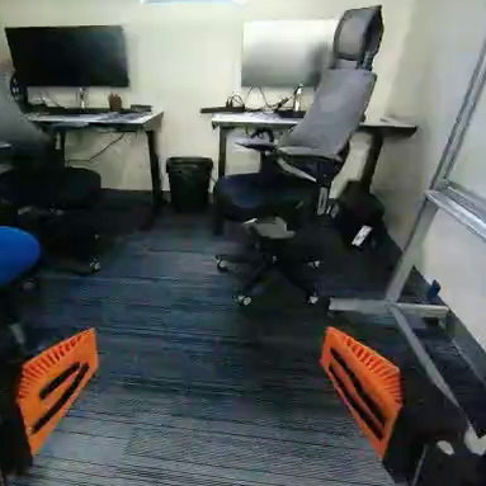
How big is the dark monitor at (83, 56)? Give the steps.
True size ≈ 81.0 cm
Endpoints: (12, 56), (126, 56)
Size in pixels = 126 - 12 = 114 px
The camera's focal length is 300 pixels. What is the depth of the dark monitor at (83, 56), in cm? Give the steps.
Depth = focal length · true size / size in pixels = 300 · 81.0 / 114 = 213.2 cm
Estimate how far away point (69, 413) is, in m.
1.106
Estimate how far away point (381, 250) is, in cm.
203.9
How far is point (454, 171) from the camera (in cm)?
104.1
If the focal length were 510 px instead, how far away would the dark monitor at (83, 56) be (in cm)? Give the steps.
Depth = focal length · true size / size in pixels = 510 · 81.0 / 114 = 362.4 cm
